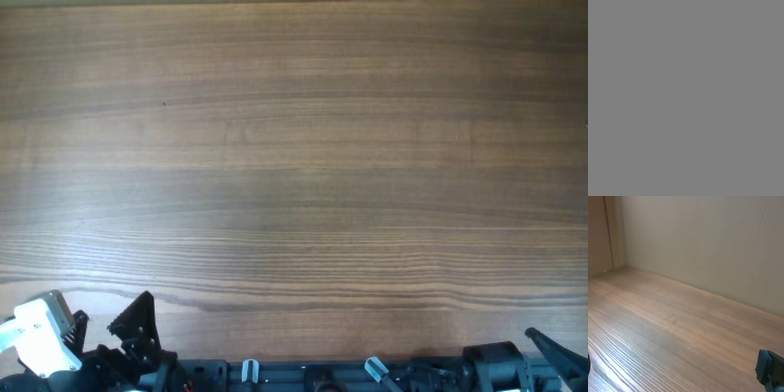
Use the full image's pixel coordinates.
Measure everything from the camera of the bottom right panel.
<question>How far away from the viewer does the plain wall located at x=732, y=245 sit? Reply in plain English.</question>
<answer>Relative to the camera, the plain wall located at x=732, y=245 sits at a depth of 81.2 centimeters.</answer>
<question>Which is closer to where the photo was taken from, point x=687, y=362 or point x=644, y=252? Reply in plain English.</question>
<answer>Out of point x=687, y=362 and point x=644, y=252, closest to the camera is point x=687, y=362.</answer>
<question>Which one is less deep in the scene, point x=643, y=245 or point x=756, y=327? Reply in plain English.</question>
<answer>Of point x=756, y=327 and point x=643, y=245, the one nearer the lens is point x=756, y=327.</answer>
